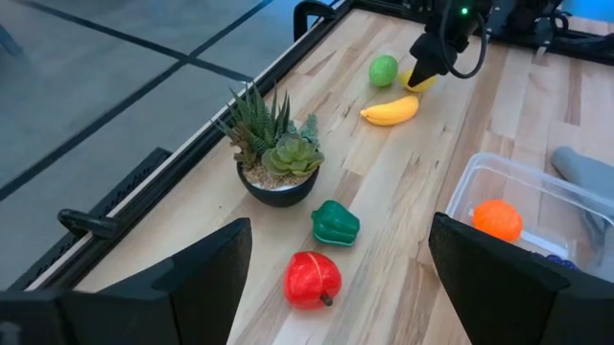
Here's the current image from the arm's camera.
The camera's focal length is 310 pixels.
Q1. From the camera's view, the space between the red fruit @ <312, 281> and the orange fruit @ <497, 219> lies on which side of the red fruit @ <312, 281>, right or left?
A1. right

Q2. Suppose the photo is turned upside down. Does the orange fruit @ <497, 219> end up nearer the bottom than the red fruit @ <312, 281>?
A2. yes

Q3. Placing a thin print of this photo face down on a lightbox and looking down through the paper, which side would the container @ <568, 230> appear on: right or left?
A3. left

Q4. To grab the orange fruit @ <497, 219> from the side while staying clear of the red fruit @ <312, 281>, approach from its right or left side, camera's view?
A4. right

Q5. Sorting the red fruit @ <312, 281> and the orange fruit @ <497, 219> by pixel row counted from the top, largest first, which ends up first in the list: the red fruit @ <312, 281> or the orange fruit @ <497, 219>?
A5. the red fruit

